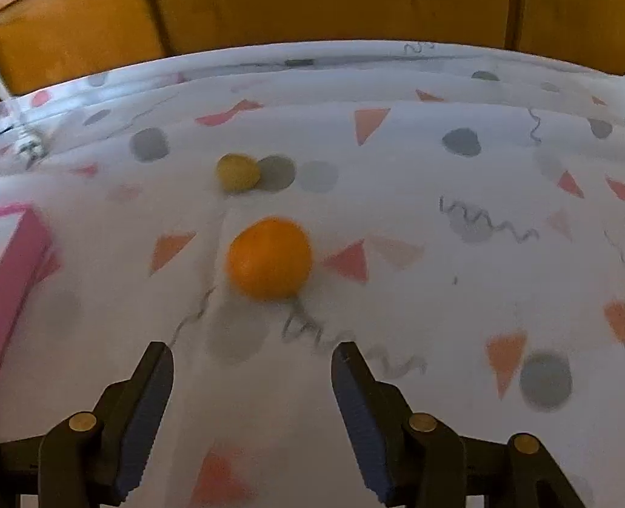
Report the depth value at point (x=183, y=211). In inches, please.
approx. 8.7 in
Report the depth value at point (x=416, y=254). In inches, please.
approx. 7.7 in
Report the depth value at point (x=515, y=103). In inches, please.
approx. 11.0 in
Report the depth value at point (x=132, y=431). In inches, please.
approx. 2.8 in
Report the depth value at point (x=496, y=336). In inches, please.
approx. 6.3 in
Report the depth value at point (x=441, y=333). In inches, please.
approx. 6.5 in
